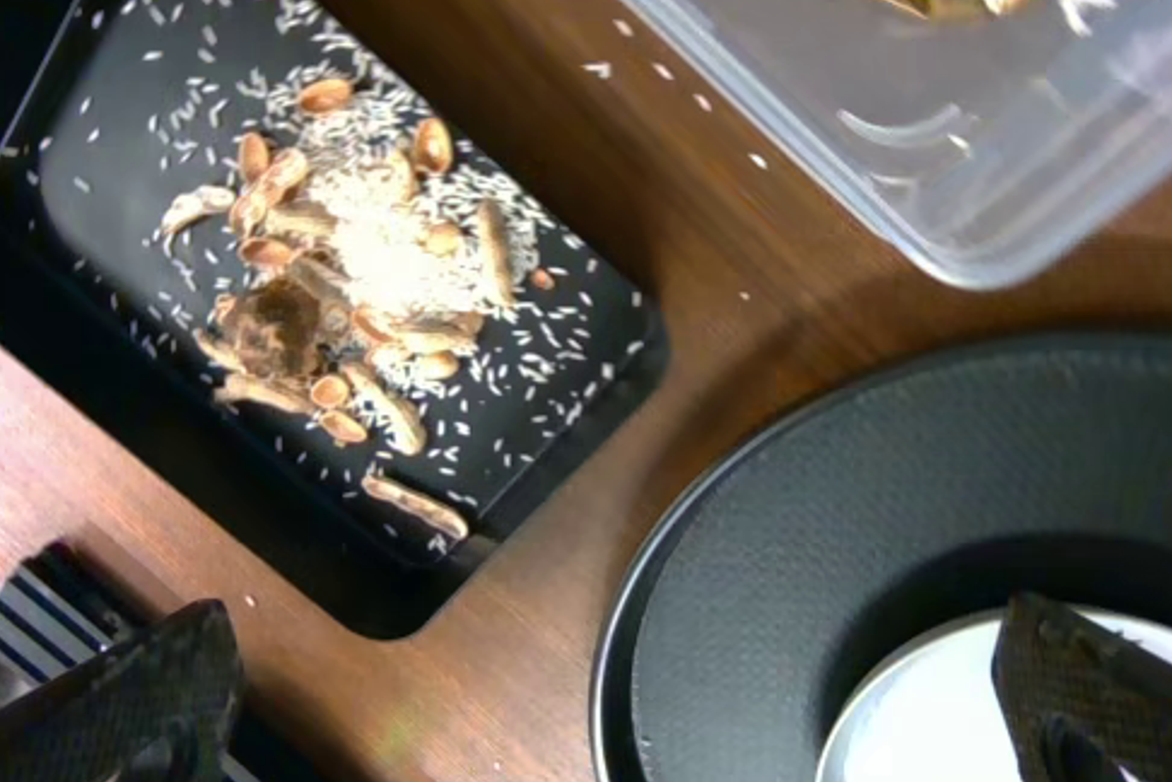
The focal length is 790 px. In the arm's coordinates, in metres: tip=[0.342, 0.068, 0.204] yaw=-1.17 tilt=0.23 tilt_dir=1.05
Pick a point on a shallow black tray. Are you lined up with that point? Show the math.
Shallow black tray: pixel (25, 247)
Where the gripper would land: (702, 299)
Error right in the picture ≈ -0.289 m
Error up in the picture ≈ 0.013 m
Picture right, in the arm's axes = (cos(yaw), sin(yaw)) = (cos(-1.17), sin(-1.17)) = (0.390, -0.921)
Picture up, in the arm's axes = (-sin(yaw), cos(yaw)) = (0.921, 0.390)
Move = error right × picture right + error up × picture up = -0.289 × (0.390, -0.921) + 0.013 × (0.921, 0.390) = (-0.101, 0.271) m
New position = tip + move = (0.342, 0.068) + (-0.101, 0.271) = (0.241, 0.339) m
Distance to move = √((-0.101)² + 0.271²) = 0.289 m
Lined up (within 0.02 m)? 0.289 ≥ 0.02, so no
